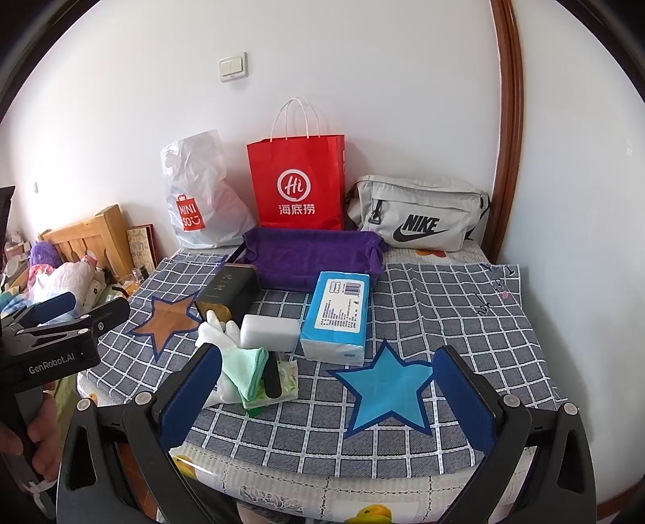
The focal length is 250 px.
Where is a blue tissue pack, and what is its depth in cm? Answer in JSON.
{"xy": [332, 335], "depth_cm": 33.5}
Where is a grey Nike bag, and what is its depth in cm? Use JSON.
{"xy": [435, 213], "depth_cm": 56.4}
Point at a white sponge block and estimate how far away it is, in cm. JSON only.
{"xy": [274, 333], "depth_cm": 33.0}
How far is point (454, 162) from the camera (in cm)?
60.8
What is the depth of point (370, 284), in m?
0.447
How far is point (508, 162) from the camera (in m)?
0.535
